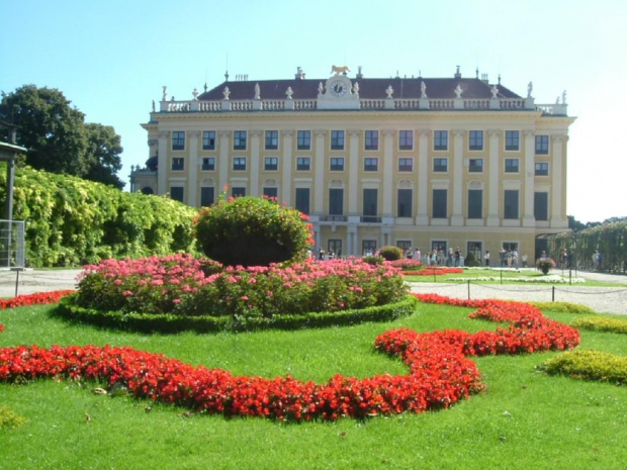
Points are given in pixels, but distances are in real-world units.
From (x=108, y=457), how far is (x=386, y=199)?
53.0 meters

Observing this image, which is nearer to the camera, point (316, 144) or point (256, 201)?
point (256, 201)

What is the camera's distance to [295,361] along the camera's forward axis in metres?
8.88

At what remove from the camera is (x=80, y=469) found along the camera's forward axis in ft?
16.9

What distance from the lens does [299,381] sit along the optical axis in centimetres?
740

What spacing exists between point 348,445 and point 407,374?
2553 millimetres

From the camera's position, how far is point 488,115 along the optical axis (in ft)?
183

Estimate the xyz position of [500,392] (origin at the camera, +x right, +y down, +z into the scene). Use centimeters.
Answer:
(230, 195, 772)

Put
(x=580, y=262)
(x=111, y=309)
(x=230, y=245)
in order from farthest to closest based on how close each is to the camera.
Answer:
(x=580, y=262) → (x=230, y=245) → (x=111, y=309)

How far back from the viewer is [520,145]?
55.9 m

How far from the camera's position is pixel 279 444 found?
5703mm

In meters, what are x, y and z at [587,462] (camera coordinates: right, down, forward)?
(2.35, 1.95, 5.36)

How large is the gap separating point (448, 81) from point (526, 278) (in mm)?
35339

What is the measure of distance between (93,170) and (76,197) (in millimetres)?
30156

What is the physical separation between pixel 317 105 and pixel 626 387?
2076 inches

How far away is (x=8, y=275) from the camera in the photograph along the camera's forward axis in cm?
2109

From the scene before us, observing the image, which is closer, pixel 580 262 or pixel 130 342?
pixel 130 342

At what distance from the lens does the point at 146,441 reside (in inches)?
226

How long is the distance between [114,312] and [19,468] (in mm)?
6538

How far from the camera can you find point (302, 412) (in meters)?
6.51

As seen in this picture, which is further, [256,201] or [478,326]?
[256,201]

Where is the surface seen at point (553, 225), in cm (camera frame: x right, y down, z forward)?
(2137, -81, 5562)

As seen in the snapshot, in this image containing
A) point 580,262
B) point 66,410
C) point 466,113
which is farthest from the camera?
point 466,113
